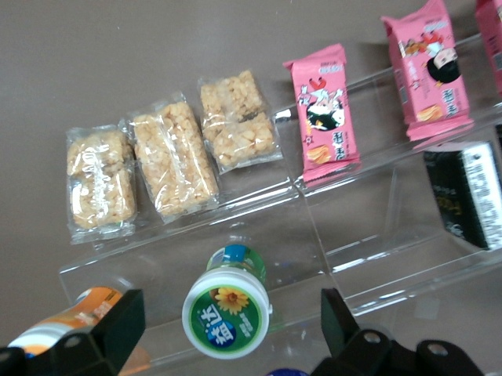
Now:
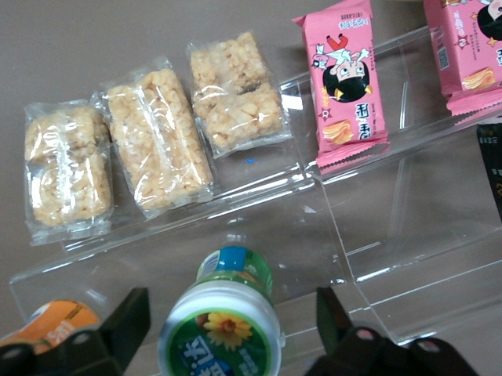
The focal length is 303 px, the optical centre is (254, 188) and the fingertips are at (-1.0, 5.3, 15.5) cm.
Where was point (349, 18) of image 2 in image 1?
[327, 65]
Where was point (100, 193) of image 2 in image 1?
[127, 202]
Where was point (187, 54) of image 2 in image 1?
[197, 88]
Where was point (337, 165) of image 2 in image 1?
[319, 180]
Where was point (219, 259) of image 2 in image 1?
[224, 254]
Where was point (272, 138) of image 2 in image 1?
[266, 158]
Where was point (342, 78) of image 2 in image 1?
[322, 112]
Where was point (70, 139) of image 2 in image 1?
[103, 158]
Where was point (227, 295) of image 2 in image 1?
[231, 276]
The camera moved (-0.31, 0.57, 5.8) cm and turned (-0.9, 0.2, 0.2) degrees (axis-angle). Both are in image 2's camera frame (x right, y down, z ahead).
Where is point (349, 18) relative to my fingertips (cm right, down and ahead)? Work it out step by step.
Same point in image 1: (327, 65)
Lens distortion: small
Without the rotation = (327, 65) rotated by (0.9, -0.2, -0.2) degrees = (326, 59)
Shift in y = 59 - 18 = 41 px
Pixels from centre = 59 - 188 = -129 px
Depth = (focal length × move down - pixels from centre × move ahead) / shift = (303 × 0.57 - (-129) × 5.8) / 41 = (172.71 - (-748.2)) / 41 = 920.91 / 41 = 22.5 cm
Right of the camera ≈ 7.1 cm
Down from the camera ≈ -12.8 cm
From the fingertips = (right, down, depth) - fingertips = (7.1, -12.8, 22.5) - (-1.0, 5.3, 15.5) = (8.1, -18.1, 7.0) cm
Between the fingers? no
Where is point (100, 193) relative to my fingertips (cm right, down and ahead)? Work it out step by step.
Same point in image 1: (127, 202)
Lens distortion: small
Without the rotation = (127, 202) rotated by (0.9, -0.2, -0.2) degrees = (126, 198)
Shift in x = 126 - 100 = 26 px
Pixels from centre = 126 - 254 = -128 px
Depth = (focal length × move right - pixels from centre × move ahead) / shift = (303 × (-0.31) - (-128) × 5.8) / 26 = (-93.93 - (-742.4)) / 26 = 648.47 / 26 = 24.9 cm
Right of the camera = (x - centre x) × depth / focal length = (100 - 254) × 24.9 / 303 = -12.7 cm
Down from the camera = (y - centre y) × depth / focal length = (193 - 188) × 24.9 / 303 = 0.4 cm
From the fingertips = (right, down, depth) - fingertips = (-12.7, 0.4, 24.9) - (-1.0, 5.3, 15.5) = (-11.7, -4.9, 9.4) cm
Between the fingers? no
